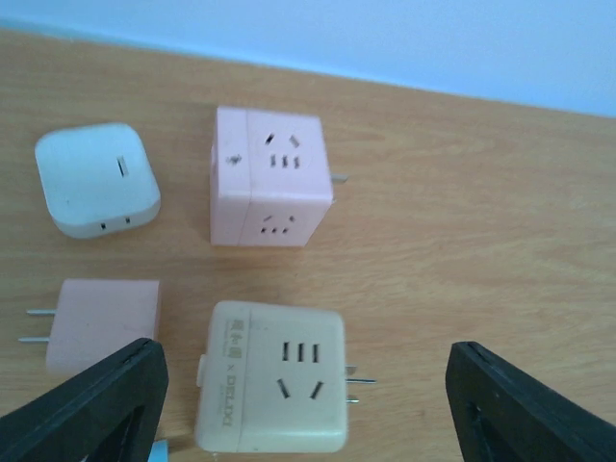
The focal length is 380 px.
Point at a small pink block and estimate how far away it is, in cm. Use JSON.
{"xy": [103, 315], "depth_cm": 16.8}
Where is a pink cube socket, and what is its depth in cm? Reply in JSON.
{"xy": [270, 177], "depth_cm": 18.9}
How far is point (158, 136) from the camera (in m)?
0.254
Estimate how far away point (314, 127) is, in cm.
21.3
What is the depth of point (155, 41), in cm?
29.9
